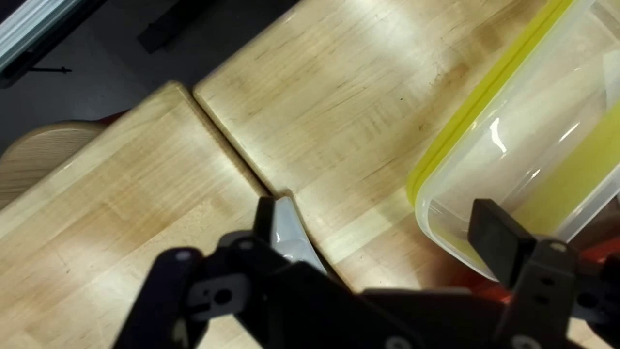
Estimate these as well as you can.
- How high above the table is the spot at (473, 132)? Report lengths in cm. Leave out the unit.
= 6.5
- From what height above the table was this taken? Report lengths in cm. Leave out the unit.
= 30.8
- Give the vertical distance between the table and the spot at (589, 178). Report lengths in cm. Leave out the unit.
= 2.4
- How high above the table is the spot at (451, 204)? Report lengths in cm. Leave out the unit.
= 1.6
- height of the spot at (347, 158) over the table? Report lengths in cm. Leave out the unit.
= 0.0
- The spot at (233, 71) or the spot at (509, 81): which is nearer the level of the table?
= spot at (233, 71)
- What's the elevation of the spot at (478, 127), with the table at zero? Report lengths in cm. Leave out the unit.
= 6.8
